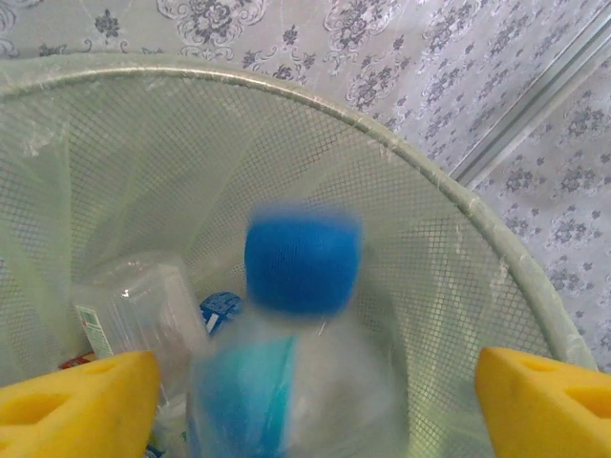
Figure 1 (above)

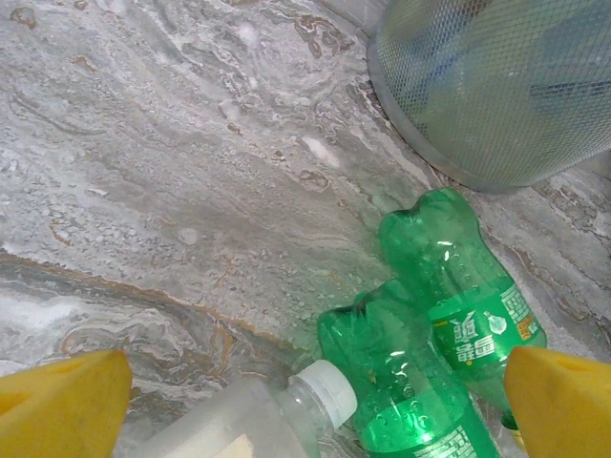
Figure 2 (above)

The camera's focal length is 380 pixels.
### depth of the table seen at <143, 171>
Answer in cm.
22

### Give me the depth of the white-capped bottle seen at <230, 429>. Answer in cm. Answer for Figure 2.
14

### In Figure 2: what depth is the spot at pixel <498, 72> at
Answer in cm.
23

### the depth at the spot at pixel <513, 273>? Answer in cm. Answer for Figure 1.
19

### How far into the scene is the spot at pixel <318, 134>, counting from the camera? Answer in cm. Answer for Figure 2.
28

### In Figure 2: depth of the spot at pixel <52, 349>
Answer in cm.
17

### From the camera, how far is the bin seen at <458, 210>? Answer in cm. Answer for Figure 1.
21

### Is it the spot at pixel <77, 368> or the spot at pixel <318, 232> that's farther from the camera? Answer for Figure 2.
spot at pixel <318, 232>

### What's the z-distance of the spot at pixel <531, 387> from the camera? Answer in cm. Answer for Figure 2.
8

